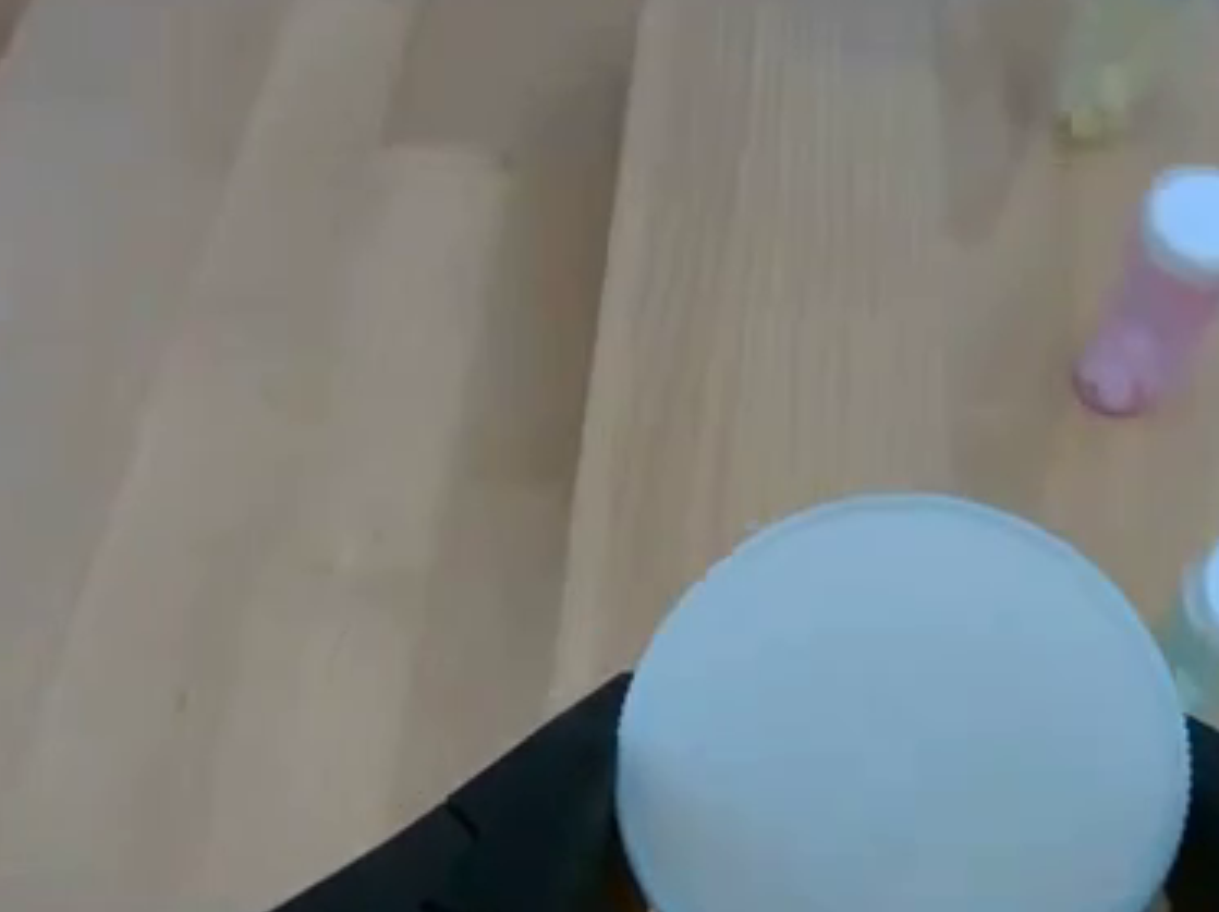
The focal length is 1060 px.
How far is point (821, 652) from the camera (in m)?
0.085
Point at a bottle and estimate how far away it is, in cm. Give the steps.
Position in the image: (1119, 40)
Endpoints: (1074, 23), (1163, 57)
Apparent span = sqrt((1163 - 1074)^2 + (57 - 23)^2) = 95 px
Real span: about 2.6 cm
Distance from the camera = focal length * real span / apparent span = 1060 * 2.6 / 95 = 29.0 cm
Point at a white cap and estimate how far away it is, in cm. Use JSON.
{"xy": [1204, 210], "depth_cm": 22.3}
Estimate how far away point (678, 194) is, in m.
0.300
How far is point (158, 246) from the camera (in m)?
0.341
